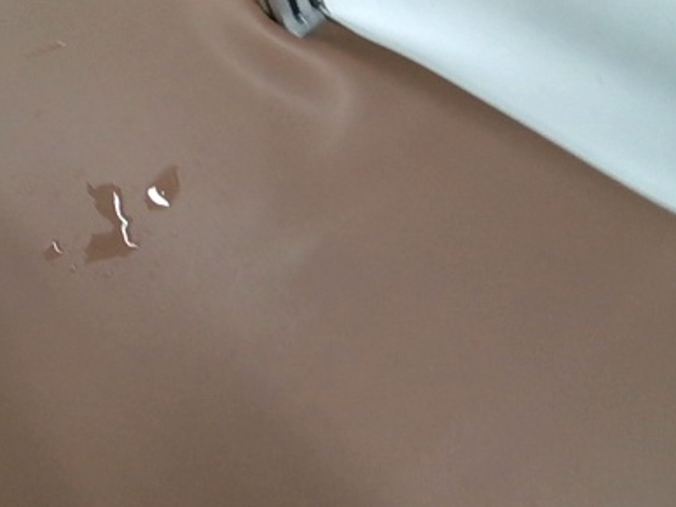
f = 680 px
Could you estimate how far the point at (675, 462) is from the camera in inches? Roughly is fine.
20
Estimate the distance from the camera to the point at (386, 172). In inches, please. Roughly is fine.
26
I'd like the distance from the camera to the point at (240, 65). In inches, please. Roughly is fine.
30
